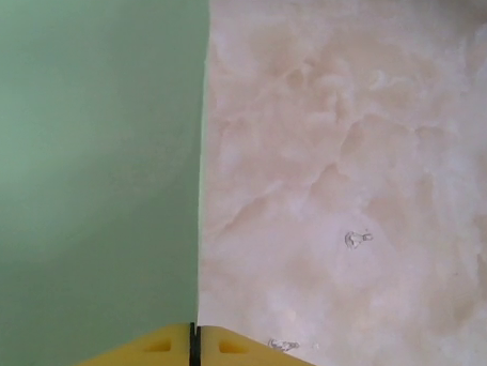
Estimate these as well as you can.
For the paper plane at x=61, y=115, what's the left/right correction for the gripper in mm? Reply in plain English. Relative to the jaws, the side-to-side position of the paper plane is 41 millimetres left.
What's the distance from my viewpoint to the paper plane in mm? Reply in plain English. In camera coordinates, the paper plane has a depth of 127 millimetres.
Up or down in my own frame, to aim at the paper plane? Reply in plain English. In the gripper's camera frame, the direction toward the paper plane is up.
